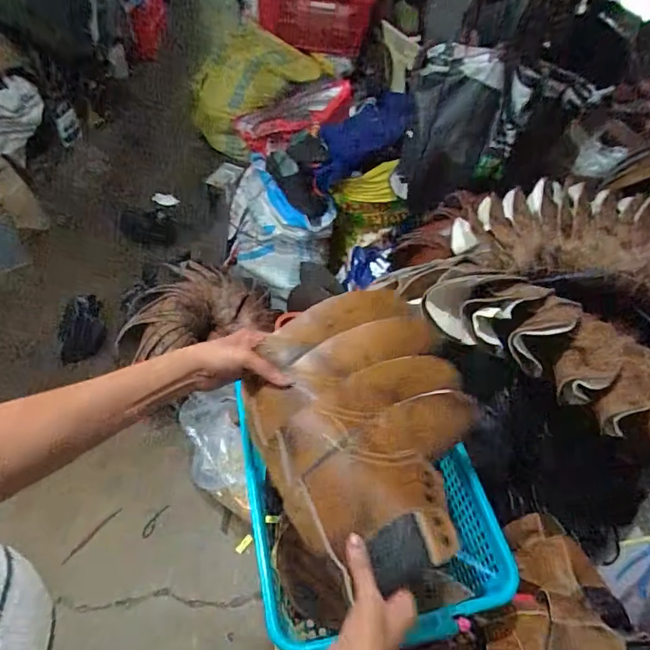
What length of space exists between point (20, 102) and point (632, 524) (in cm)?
282.5

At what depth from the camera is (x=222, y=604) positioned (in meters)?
1.200

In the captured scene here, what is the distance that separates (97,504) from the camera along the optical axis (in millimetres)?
1361

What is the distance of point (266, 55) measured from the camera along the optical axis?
2469 millimetres

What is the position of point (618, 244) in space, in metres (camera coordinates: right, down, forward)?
(0.722, -0.197, 1.185)

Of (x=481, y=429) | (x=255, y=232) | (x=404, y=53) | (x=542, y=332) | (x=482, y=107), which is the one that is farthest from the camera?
(x=404, y=53)

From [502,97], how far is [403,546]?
1172 mm

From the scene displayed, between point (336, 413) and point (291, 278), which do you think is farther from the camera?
point (291, 278)

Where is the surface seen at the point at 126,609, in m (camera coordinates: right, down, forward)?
(-0.489, 0.701, 1.187)

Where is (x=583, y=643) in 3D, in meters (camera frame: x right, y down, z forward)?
(0.323, 0.398, 0.603)

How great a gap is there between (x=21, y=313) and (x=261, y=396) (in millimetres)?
2019

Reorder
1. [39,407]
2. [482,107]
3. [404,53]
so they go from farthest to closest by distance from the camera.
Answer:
1. [404,53]
2. [482,107]
3. [39,407]

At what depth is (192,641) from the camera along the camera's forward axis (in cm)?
116.3

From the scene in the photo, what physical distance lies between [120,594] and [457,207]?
1403 mm

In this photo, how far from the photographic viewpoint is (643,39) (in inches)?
64.65

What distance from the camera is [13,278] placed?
2.084m

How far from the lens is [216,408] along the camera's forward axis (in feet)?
4.325

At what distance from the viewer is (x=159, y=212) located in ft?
7.484

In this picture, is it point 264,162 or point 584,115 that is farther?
point 264,162

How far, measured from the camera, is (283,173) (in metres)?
1.613

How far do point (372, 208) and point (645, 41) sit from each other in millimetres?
1117

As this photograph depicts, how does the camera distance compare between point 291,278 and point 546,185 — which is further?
point 291,278

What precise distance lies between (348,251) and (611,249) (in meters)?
0.774
